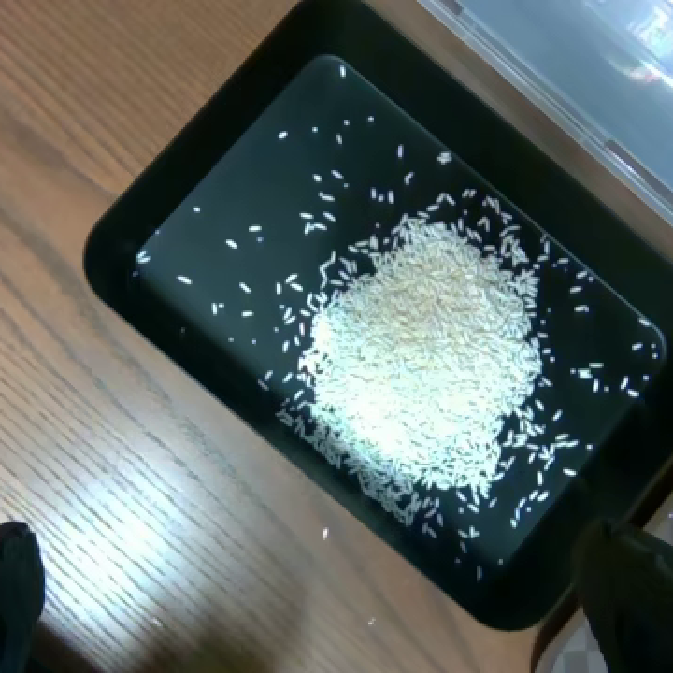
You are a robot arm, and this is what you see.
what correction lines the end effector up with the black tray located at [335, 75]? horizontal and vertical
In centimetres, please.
1.6 to the right, 5.6 up

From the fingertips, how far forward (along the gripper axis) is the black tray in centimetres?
28.2

